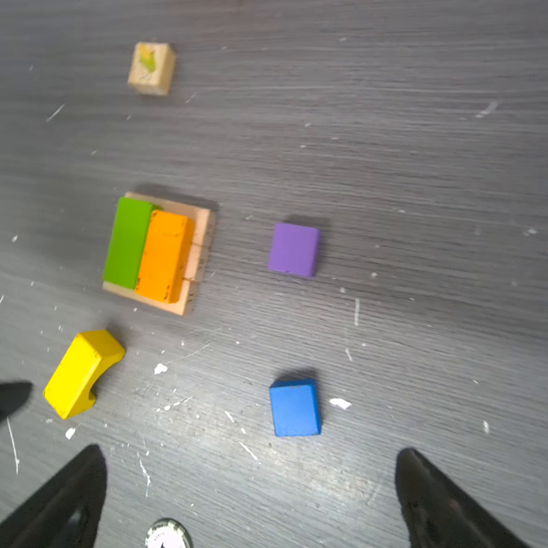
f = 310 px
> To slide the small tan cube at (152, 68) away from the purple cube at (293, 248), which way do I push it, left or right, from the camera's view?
Left.
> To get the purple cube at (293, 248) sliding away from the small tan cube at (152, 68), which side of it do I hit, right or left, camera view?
Left.
